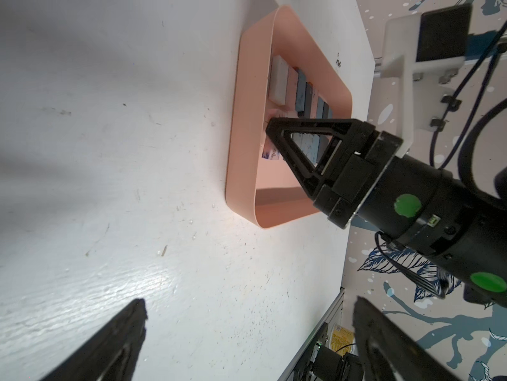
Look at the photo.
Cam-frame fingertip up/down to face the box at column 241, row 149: up
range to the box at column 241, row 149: 0.196 metres
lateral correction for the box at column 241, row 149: 0.006 metres left
